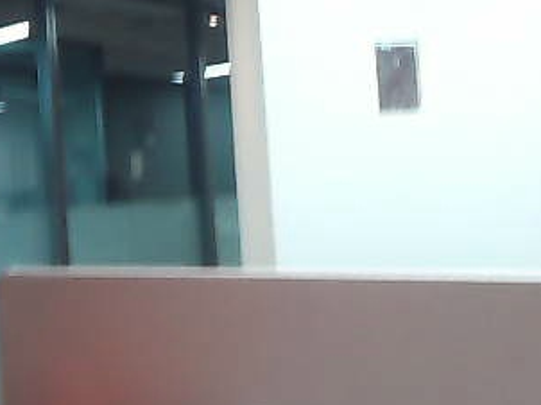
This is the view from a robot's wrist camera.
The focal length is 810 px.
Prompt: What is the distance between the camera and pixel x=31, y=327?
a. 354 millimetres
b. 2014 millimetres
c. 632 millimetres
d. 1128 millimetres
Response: d

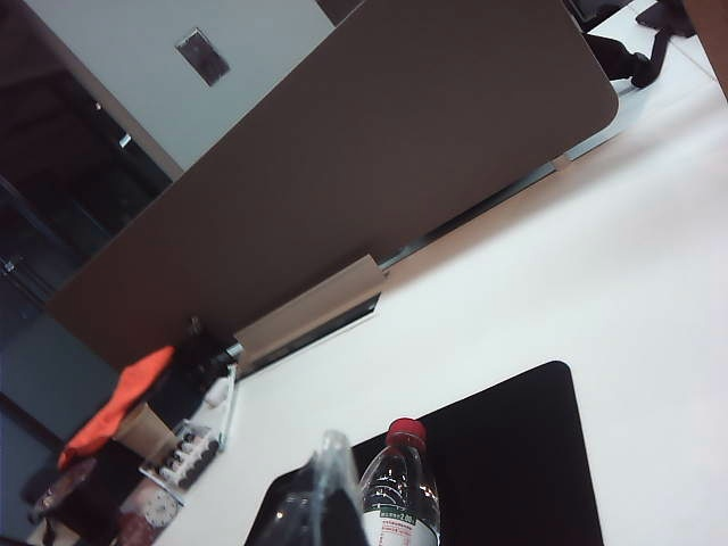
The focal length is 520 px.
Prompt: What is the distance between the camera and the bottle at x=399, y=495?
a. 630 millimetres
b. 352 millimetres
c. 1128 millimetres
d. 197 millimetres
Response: b

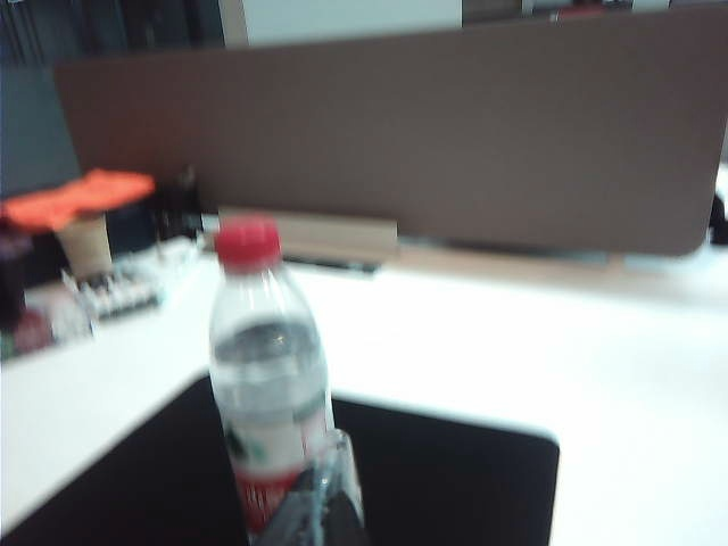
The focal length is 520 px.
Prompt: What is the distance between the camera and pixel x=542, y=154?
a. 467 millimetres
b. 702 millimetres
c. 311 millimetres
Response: b

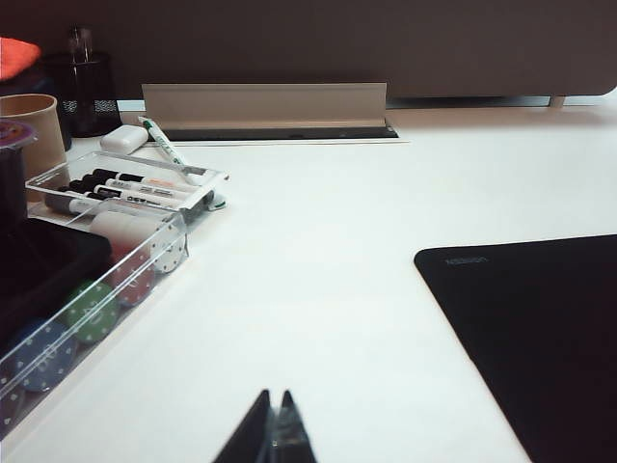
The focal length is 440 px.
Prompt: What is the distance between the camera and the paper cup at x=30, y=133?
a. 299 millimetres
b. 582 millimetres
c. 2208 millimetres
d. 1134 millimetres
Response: a

